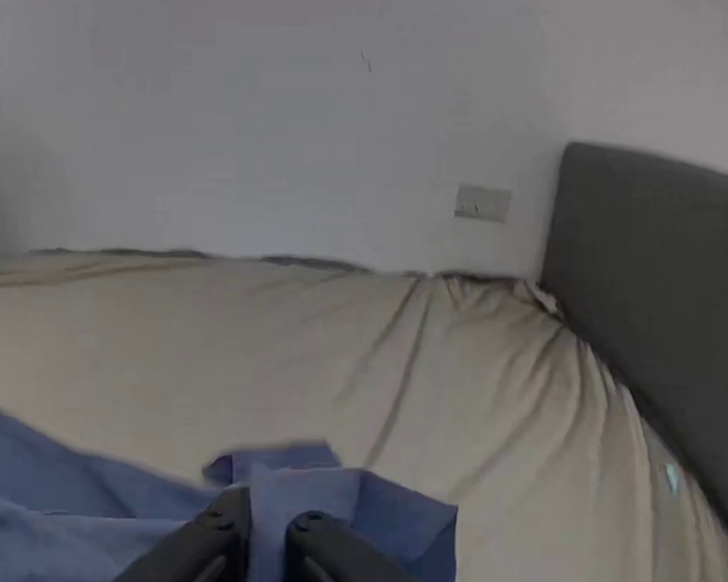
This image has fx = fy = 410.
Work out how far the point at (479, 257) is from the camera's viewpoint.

Looks like 137.5 centimetres.

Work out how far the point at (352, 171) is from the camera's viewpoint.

Looks like 125.5 centimetres.

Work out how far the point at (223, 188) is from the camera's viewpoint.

Looks like 125.3 centimetres.

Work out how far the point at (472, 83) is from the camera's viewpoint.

Looks like 115.9 centimetres.

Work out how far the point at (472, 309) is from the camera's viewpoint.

Looks like 113.6 centimetres.

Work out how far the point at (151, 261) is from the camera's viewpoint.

Looks like 122.3 centimetres.

